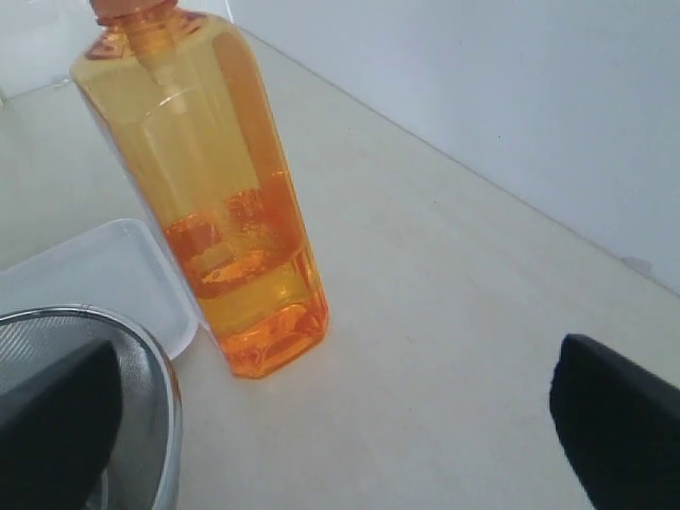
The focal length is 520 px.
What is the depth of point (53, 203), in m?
0.547
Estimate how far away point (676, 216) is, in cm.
30.5
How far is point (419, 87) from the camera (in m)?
0.490
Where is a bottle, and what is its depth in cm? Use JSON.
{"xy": [168, 80], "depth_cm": 22.0}
